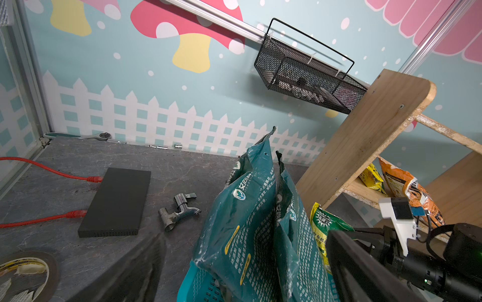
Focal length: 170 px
Question: Taking depth into account, what's the distance between the black box @ (114, 201) and the metal tap @ (179, 210)? No need to be exact.
Answer: 14 cm.

Question: Give me the range from the camera to the black box @ (114, 201). No need to be exact.
Answer: 38 cm.

Question: Longest side of the black box @ (114, 201) — how long? No need to be exact.
Answer: 16 cm.

